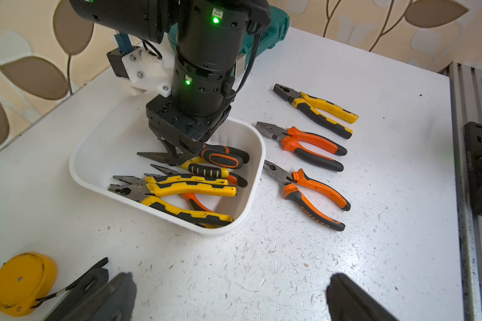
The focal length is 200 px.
To aim the arm at the yellow-and-black-handled steel pliers at (306, 103), jog it 145 millimeters right and 14 millimeters up.
Measured against the claw, the dark tool handle at (294, 195) lies right.
The photo places the dark tool handle at (294, 195) at a depth of 299 millimeters.
